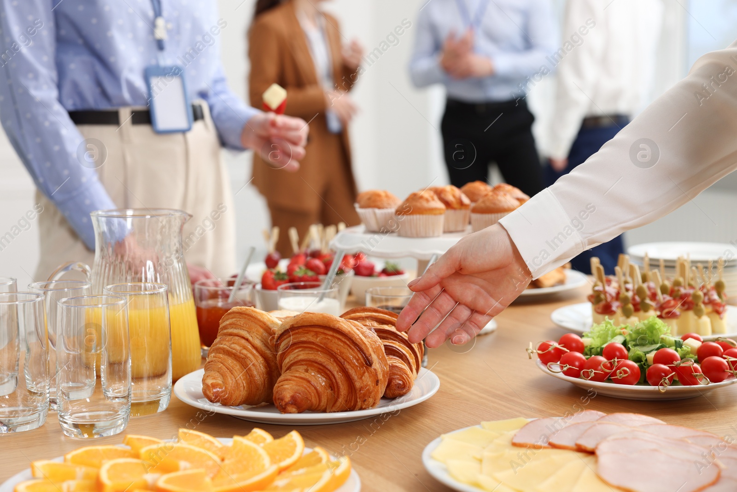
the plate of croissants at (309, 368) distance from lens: 106.2 cm
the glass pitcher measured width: 13.8 cm
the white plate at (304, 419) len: 25.8 cm
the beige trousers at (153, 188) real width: 31.5 cm
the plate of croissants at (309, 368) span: 26.0 cm
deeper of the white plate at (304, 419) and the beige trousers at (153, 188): the beige trousers
